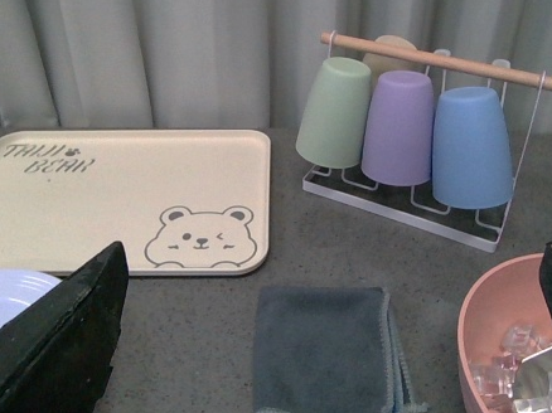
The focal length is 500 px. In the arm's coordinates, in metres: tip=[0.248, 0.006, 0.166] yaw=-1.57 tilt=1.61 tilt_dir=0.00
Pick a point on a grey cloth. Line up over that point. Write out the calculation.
Grey cloth: pixel (330, 369)
Where the gripper would land: below the image
Error right in the image ≈ 0.025 m
Error up in the image ≈ 0.185 m
Image right, in the arm's axes = (cos(yaw), sin(yaw)) = (cos(-1.57), sin(-1.57)) = (0.001, -1.000)
Image up, in the arm's axes = (-sin(yaw), cos(yaw)) = (1.000, 0.001)
Move = error right * image right + error up * image up = 0.025 * (0.001, -1.000) + 0.185 * (1.000, 0.001) = (0.185, -0.025) m
New position = tip + move = (0.248, 0.006) + (0.185, -0.025) = (0.433, -0.019) m
Distance to move = sqrt(0.185^2 + (-0.025)^2) = 0.187 m
Lined up to begin with (within 0.02 m)? 0.187 >= 0.02, so no
